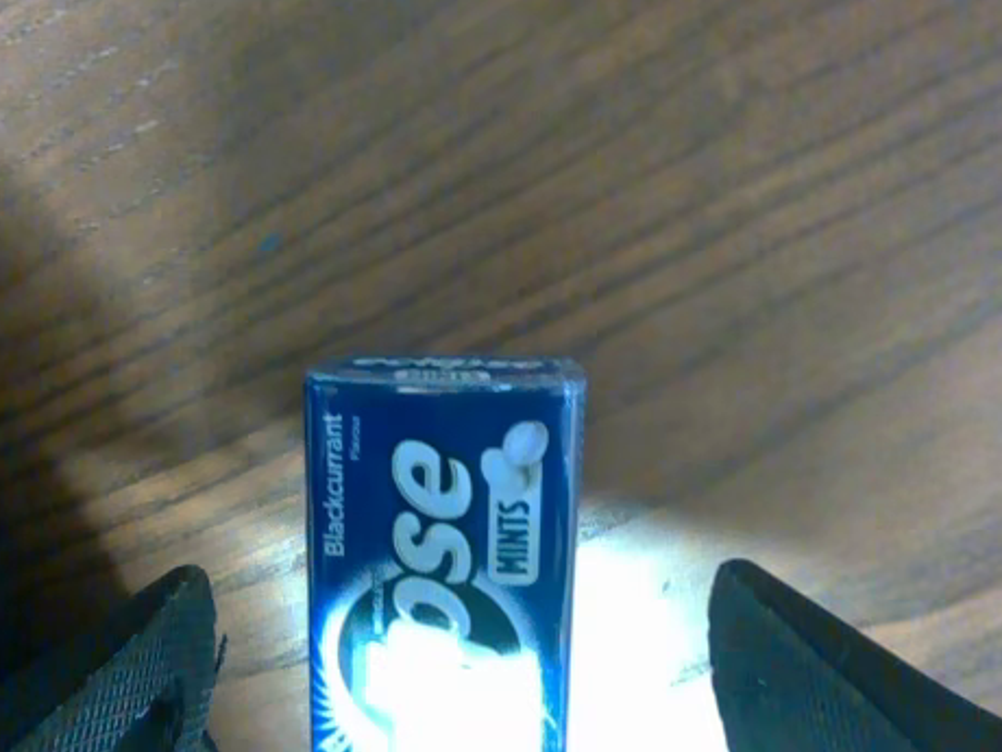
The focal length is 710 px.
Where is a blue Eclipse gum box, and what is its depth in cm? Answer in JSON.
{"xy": [445, 432], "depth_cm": 9.5}
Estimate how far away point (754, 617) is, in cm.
7.8
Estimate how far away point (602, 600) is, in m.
0.12
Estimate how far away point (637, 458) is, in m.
0.12
